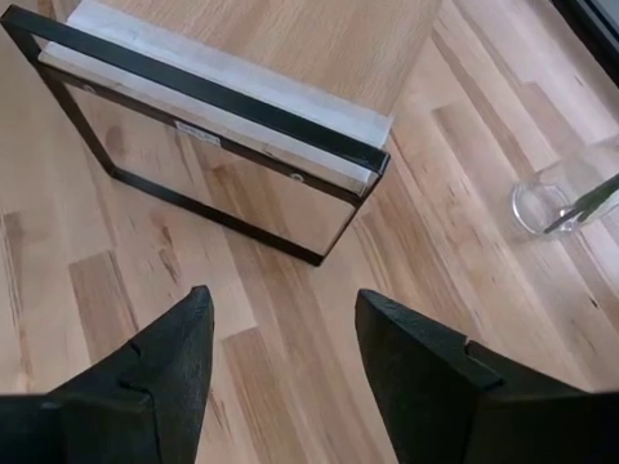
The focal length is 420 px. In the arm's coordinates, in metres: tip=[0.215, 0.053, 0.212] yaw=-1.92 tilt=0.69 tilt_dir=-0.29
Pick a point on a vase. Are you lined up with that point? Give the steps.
Vase: at (546, 195)
Spot straight below the gripper: (281, 352)
Offset right in the image ≈ 0.229 m
Offset up in the image ≈ 0.128 m
Image right, in the arm's axes = (cos(yaw), sin(yaw)) = (cos(-1.92), sin(-1.92)) = (-0.342, -0.940)
Image up, in the arm's axes = (-sin(yaw), cos(yaw)) = (0.940, -0.342)
Move = offset right × image right + offset up × image up = 0.229 × (-0.342, -0.940) + 0.128 × (0.940, -0.342) = (0.042, -0.259) m
Goal = tip + move = (0.215, 0.053) + (0.042, -0.259) = (0.257, -0.206) m
Length of the move = √(0.042² + (-0.259)²) = 0.262 m
Lined up (within 0.02 m)? 0.262 ≥ 0.02, so no
